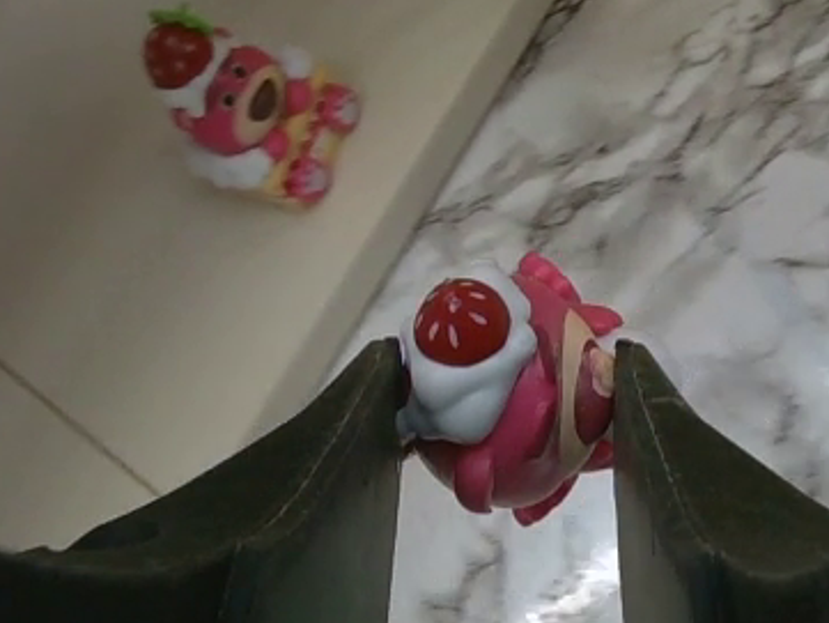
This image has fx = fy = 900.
If the camera were pointing due north, would the pink bear toy seen at column 510, row 355 be west or east of the small pink cream-topped toy seen at column 265, row 118?
east
Would sliding the pink bear toy seen at column 510, row 355 a little rightward in the image bring it nearer to the small pink cream-topped toy seen at column 265, row 118?
no
